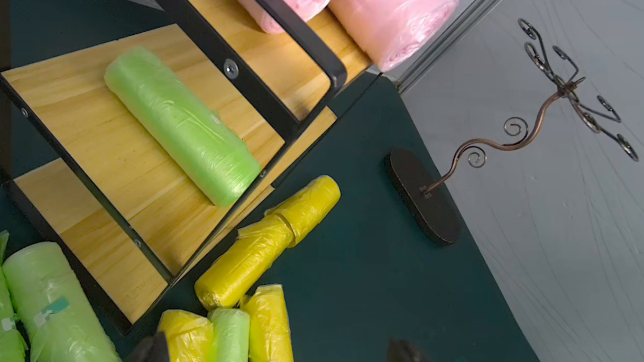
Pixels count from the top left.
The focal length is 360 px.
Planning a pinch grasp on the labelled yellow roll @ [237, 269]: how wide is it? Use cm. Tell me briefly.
5.1 centimetres wide.
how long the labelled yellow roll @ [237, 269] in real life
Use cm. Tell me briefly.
around 14.2 centimetres
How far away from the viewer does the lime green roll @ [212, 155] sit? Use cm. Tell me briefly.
28.0 centimetres, roughly.
